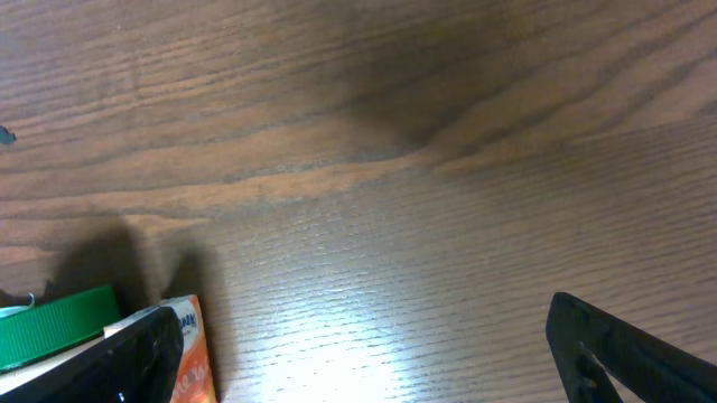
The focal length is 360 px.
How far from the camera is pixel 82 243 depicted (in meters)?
0.230

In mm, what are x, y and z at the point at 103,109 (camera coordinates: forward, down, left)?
(228, -57, 159)

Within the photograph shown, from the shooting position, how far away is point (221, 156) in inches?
8.70

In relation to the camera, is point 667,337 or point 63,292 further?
point 63,292

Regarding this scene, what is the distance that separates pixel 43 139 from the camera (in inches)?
9.13

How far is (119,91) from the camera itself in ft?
0.743

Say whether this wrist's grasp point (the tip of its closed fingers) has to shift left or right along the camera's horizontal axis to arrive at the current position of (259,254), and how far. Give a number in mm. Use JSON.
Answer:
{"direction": "left", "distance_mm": 58}

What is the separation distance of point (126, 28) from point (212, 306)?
0.596 ft

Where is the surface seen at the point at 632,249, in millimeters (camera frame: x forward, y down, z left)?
(200, 27, -154)

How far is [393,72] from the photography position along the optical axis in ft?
0.691

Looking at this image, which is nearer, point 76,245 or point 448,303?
point 448,303

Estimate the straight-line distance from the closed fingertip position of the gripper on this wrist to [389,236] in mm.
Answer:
120

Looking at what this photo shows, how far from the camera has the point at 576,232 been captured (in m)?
0.203

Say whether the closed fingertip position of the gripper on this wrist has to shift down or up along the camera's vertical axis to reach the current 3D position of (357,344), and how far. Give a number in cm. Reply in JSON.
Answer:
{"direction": "down", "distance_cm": 5.1}

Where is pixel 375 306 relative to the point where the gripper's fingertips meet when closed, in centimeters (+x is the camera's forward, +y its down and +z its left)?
(11.9, 2.8, -1.2)

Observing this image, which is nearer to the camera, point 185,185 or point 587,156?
point 587,156

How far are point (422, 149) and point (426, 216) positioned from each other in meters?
0.039

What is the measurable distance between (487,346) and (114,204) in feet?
0.798

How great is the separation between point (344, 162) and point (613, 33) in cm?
16.6

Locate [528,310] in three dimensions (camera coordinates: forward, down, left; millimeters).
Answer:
(206, 63, -98)

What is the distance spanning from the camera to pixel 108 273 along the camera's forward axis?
0.229 meters

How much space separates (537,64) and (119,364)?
0.227 m

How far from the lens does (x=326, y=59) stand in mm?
214

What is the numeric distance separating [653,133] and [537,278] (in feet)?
0.333

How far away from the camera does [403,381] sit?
0.699 ft
